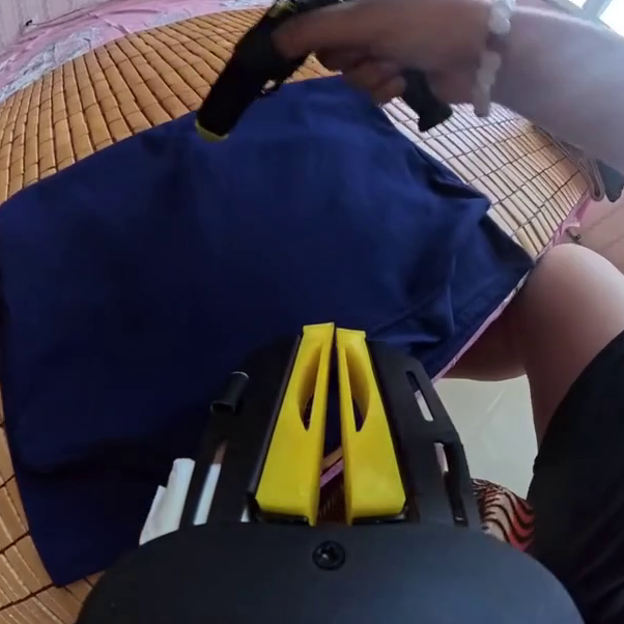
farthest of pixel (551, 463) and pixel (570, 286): pixel (570, 286)
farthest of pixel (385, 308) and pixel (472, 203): pixel (472, 203)
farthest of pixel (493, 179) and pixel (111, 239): pixel (493, 179)
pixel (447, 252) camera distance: 0.26 m
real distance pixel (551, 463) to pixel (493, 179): 0.38 m
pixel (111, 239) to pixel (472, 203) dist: 0.37 m
